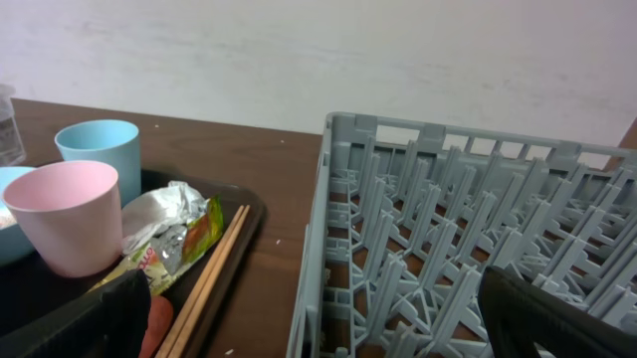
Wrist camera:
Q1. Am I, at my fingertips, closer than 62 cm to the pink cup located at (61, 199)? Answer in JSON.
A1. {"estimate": true}

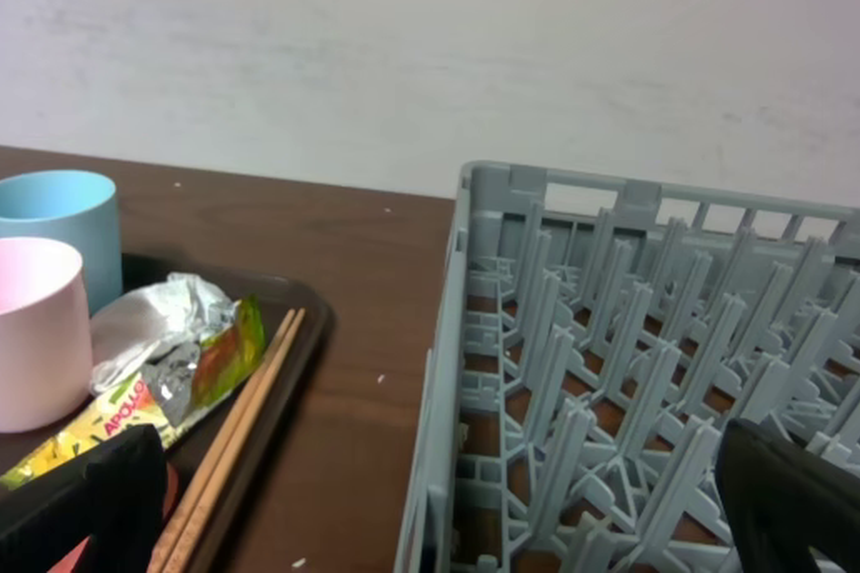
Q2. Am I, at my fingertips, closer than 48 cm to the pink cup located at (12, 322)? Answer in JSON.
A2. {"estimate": true}

